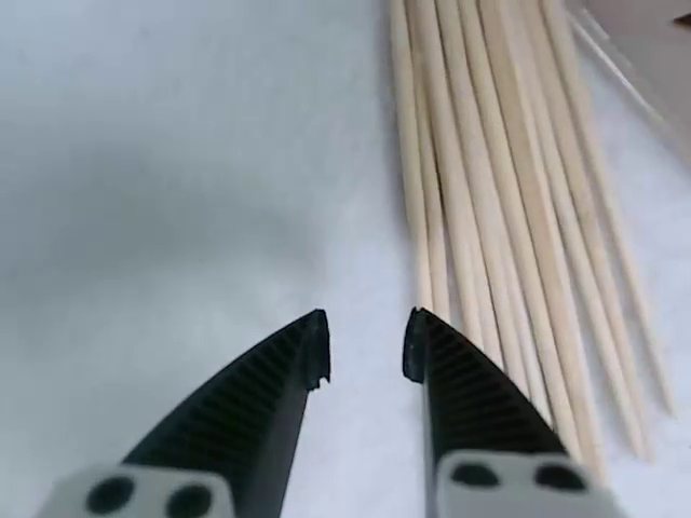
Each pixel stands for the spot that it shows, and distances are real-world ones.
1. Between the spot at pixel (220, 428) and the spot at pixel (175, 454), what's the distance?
9 millimetres
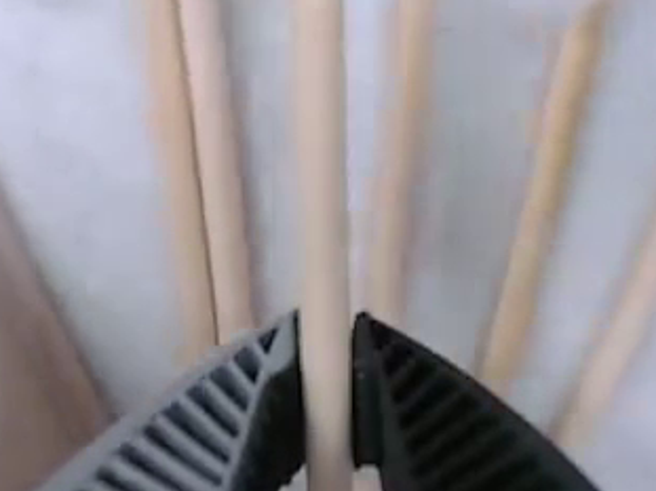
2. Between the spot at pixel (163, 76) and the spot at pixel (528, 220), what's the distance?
62 millimetres
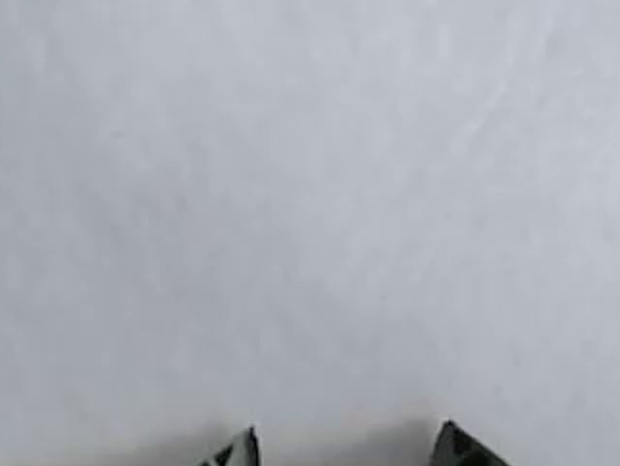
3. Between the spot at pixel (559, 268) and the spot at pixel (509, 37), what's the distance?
38 millimetres
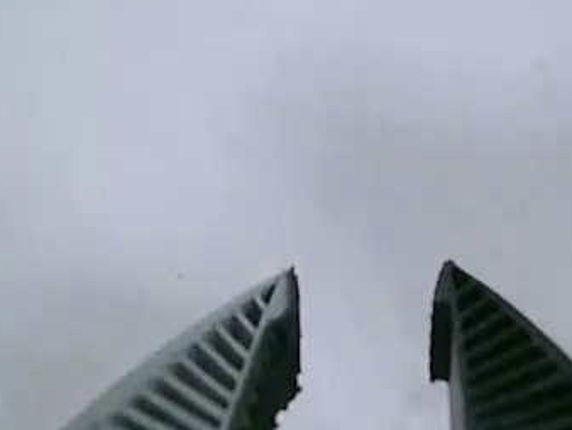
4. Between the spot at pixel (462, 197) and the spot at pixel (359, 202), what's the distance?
35 millimetres
